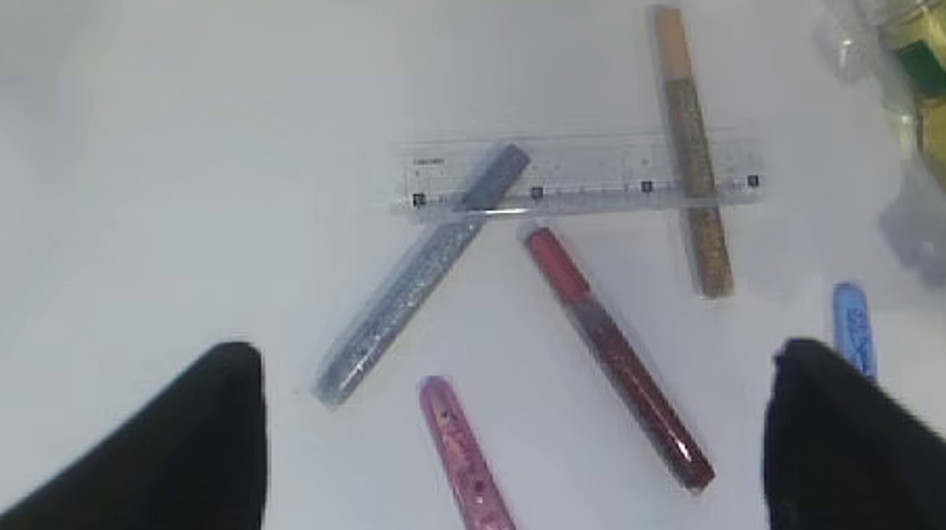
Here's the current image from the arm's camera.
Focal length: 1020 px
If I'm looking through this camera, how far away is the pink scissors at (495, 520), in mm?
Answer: 416mm
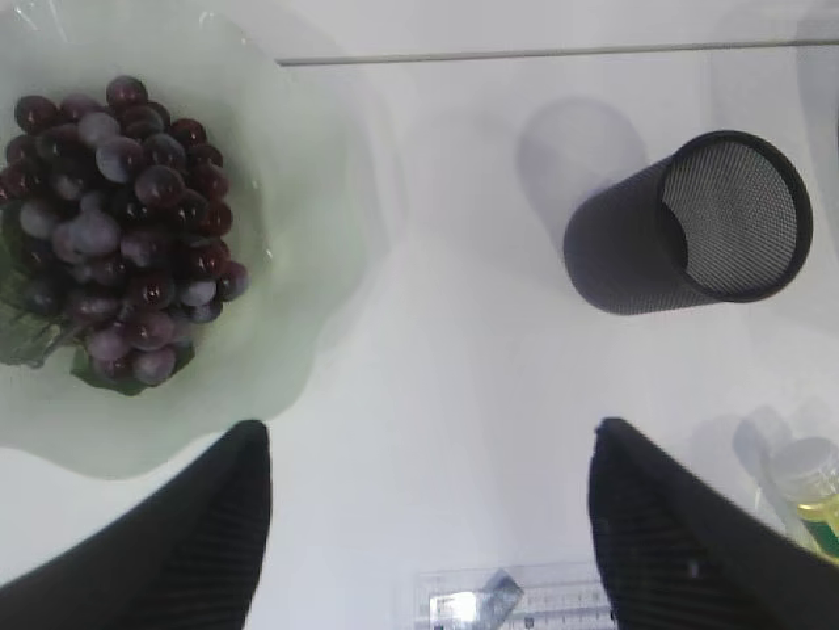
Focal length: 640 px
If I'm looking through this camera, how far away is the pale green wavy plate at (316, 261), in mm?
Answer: 326mm
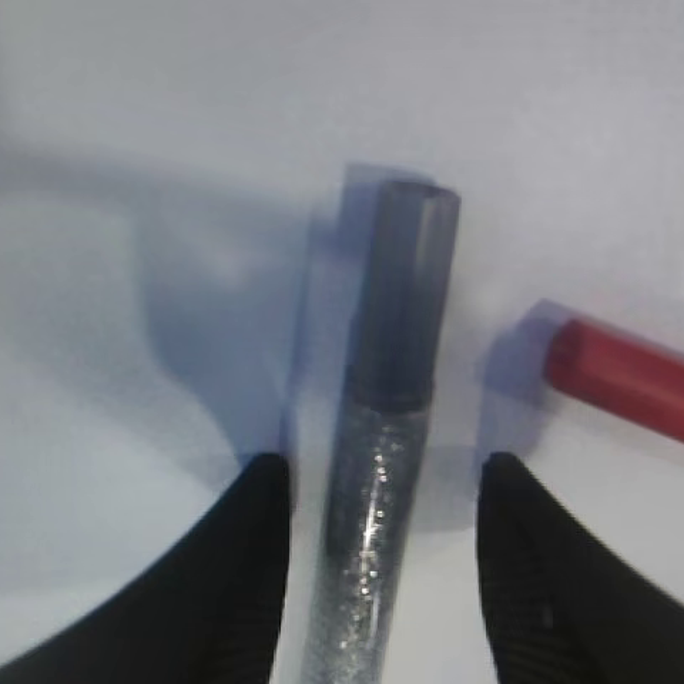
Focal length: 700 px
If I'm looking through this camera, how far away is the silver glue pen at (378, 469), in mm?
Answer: 108mm
